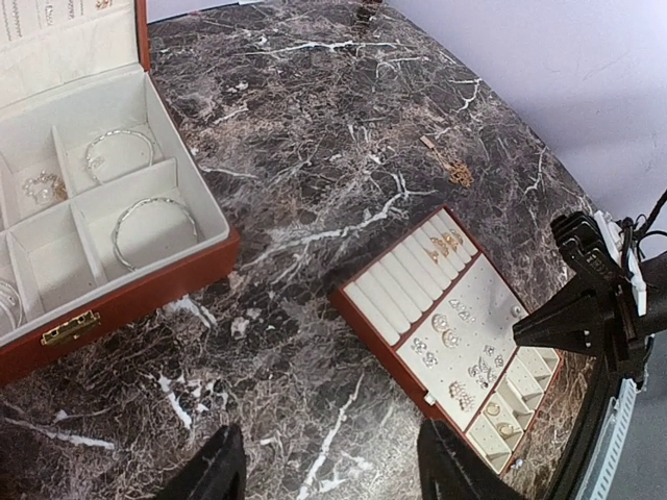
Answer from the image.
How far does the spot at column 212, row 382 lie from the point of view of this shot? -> Depth: 9 inches.
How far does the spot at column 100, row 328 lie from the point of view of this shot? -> Depth: 8 inches.
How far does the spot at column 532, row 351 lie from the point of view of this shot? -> Depth: 12 inches.
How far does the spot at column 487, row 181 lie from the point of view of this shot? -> Depth: 17 inches.
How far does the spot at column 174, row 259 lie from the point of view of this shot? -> Depth: 8 inches.
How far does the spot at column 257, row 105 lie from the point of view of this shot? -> Depth: 14 inches.
